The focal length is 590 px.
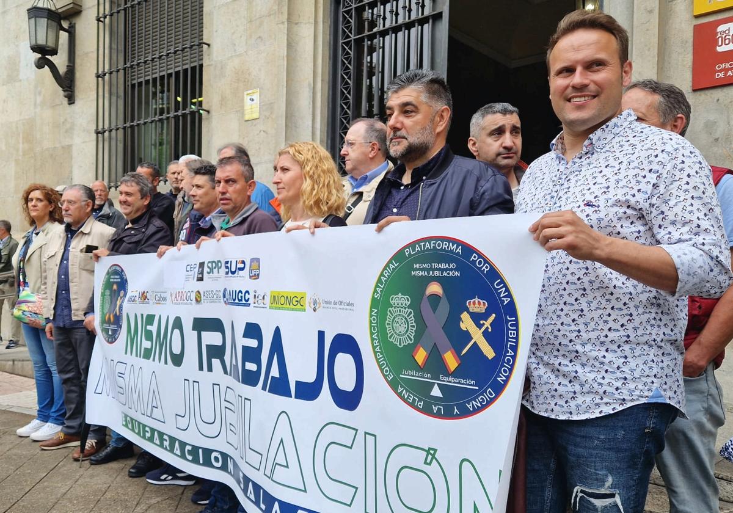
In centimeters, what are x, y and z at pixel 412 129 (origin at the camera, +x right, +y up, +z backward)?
(19, 53, -250)

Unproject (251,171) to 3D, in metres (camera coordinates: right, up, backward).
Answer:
(-0.74, 0.55, -3.85)

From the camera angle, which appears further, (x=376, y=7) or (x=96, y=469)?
(x=376, y=7)

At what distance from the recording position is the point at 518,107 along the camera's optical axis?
34.6 ft

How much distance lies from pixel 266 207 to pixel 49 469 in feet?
8.25

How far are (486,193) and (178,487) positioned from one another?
9.51 ft

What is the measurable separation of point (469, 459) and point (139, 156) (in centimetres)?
810

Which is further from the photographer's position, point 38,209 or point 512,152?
point 38,209

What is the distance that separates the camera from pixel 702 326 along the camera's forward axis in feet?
7.16

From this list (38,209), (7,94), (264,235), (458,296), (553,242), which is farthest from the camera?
(7,94)

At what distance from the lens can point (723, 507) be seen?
295 centimetres

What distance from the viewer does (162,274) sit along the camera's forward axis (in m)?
3.58

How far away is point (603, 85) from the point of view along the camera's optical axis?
1658 millimetres

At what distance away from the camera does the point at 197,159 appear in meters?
5.09

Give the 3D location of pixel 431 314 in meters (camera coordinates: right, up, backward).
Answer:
(0.20, -0.18, -1.86)

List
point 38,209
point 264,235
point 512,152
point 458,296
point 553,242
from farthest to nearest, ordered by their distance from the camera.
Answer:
1. point 38,209
2. point 512,152
3. point 264,235
4. point 458,296
5. point 553,242

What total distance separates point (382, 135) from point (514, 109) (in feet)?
2.88

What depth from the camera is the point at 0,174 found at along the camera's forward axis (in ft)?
34.3

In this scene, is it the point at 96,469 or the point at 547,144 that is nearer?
the point at 96,469

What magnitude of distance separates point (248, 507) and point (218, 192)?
191cm

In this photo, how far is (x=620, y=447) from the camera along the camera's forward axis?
1.56 meters

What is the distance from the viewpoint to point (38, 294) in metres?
5.13

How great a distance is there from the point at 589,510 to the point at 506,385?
1.26 ft
